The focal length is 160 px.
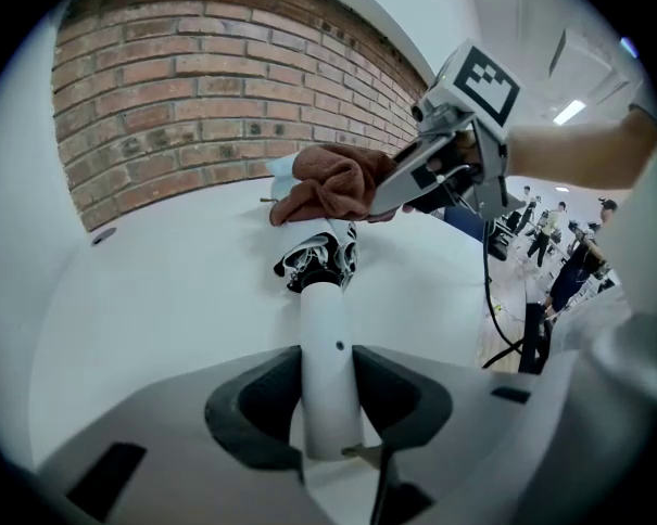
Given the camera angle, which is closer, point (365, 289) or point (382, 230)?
point (365, 289)

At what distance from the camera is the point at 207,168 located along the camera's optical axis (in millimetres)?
353

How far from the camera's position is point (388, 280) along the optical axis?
0.615 ft

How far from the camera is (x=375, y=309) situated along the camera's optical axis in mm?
153

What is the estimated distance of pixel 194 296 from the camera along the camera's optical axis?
13.2cm

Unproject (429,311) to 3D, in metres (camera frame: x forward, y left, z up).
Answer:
(0.156, -0.108, -0.053)

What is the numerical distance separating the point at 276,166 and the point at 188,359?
0.227m

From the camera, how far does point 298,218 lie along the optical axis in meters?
0.140

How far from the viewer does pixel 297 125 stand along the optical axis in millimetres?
454

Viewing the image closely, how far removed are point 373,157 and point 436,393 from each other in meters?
0.188

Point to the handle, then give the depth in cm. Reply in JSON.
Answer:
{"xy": [329, 355], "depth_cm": 8.9}

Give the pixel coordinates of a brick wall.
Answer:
(198,105)

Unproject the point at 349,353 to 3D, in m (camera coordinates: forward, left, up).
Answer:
(0.093, -0.013, -0.056)

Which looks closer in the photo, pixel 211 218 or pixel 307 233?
pixel 307 233

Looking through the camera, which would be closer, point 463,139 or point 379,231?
point 463,139

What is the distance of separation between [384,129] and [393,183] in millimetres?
940

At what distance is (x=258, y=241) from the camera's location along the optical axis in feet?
0.701

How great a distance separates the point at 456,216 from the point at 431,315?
135.2cm

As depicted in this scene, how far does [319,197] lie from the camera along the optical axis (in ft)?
0.447
